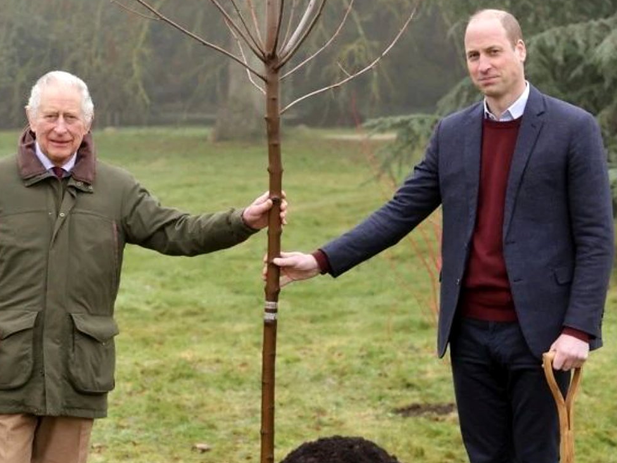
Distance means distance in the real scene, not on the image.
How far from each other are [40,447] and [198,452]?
302 centimetres

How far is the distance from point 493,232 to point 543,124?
34cm

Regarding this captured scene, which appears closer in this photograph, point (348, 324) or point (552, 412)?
point (552, 412)

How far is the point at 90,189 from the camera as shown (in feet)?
13.2

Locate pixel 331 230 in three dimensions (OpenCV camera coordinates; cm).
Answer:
(27, -2, 1618)

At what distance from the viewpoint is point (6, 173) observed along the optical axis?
156 inches

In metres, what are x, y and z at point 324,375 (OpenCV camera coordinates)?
(0.10, 0.95, 8.93)

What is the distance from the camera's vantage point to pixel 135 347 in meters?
9.80

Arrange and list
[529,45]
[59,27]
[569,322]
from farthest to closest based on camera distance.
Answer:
[59,27] > [529,45] > [569,322]

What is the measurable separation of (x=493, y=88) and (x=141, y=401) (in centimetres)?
481

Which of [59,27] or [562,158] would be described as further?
[59,27]

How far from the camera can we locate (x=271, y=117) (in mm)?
3628

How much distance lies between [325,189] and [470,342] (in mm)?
16224

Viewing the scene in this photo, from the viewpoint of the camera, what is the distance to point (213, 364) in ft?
30.4

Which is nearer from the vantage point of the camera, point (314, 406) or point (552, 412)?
point (552, 412)

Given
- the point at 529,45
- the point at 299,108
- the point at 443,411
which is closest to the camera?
the point at 443,411

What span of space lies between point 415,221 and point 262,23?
20.3 m

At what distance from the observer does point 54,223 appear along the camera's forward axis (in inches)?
155

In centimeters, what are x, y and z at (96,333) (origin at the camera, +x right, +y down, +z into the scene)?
(-62, 30, 396)

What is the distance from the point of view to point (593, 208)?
12.4ft

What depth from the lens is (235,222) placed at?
13.3 feet

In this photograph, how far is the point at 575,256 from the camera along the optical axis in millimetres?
3833
